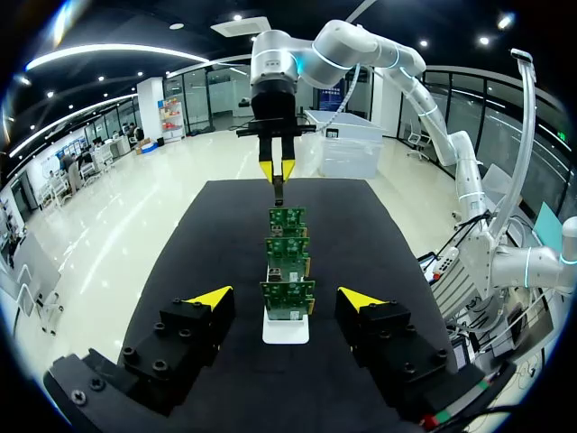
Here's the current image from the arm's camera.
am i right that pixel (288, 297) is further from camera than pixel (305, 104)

Nope.

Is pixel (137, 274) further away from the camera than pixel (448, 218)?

Nope.

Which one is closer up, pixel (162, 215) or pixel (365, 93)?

Pixel (162, 215).

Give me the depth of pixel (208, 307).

0.09 m.

